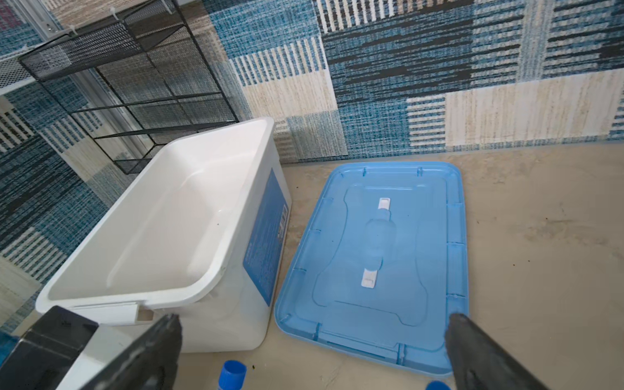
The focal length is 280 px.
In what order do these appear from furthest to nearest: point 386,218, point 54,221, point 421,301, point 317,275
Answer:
point 54,221 > point 386,218 > point 317,275 > point 421,301

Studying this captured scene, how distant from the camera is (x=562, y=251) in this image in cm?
36.0

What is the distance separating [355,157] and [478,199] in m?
0.281

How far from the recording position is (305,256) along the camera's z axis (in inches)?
18.48

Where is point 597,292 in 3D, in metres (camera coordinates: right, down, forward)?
(0.323, 0.102, 0.319)

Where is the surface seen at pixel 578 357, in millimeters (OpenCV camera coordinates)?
(268, 152, 289)

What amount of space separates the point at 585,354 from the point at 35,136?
1.022 meters

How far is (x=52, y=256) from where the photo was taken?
0.682 meters

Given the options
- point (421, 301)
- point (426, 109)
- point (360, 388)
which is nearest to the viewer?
point (360, 388)

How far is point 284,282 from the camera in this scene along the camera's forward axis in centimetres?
43.1

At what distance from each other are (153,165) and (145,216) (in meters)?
0.089

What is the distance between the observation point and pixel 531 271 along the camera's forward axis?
355 mm

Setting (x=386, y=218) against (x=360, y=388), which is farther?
(x=386, y=218)

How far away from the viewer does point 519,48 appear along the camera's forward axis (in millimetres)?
431

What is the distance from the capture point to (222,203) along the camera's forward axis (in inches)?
23.67

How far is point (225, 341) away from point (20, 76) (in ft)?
2.319

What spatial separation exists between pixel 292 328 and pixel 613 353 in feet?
1.126

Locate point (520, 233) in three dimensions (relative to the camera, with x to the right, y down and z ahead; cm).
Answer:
(29.2, 4.9, 39.2)

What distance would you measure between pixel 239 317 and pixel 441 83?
0.486 m

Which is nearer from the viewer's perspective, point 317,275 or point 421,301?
point 421,301

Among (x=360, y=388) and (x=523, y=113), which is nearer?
(x=360, y=388)

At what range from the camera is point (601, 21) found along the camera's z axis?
382 millimetres

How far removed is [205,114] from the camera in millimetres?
687
